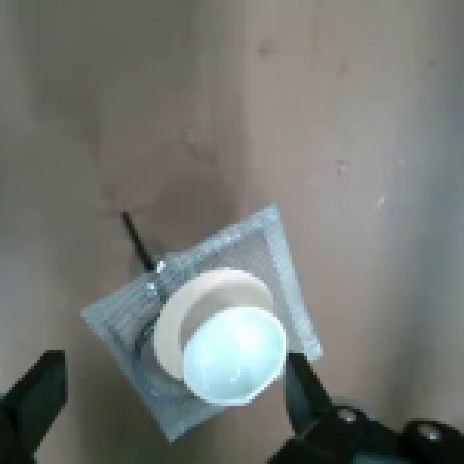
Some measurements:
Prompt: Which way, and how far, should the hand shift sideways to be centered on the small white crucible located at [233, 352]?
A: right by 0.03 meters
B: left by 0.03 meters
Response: A

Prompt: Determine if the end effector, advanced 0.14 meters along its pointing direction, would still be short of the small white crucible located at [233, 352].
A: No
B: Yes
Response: A

